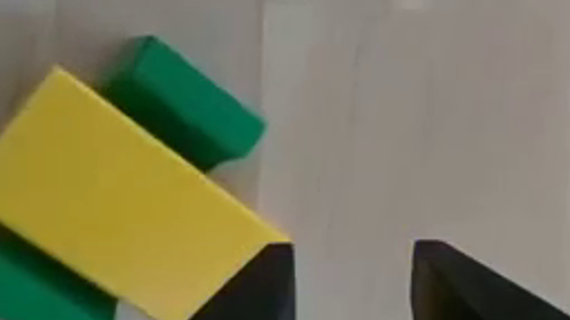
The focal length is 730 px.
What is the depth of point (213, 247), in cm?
14.6
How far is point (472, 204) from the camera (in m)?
0.202
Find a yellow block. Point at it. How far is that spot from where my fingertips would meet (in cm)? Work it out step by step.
Where the fingertips would meet: at (341, 286), depth ≈ 10.9 cm
Yellow block: at (81, 182), depth ≈ 13.6 cm
Forward = object depth - fingertip depth = 13.6 - 10.9 = 2.7 cm
Right of the fingertips ≈ -4.6 cm
Down from the fingertips ≈ -1.5 cm
Straight-line distance = sqrt(forward^2 + right^2 + down^2) = sqrt(2.7^2 + (-4.6)^2 + (-1.5)^2) = 5.5 cm
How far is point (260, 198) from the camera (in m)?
0.180
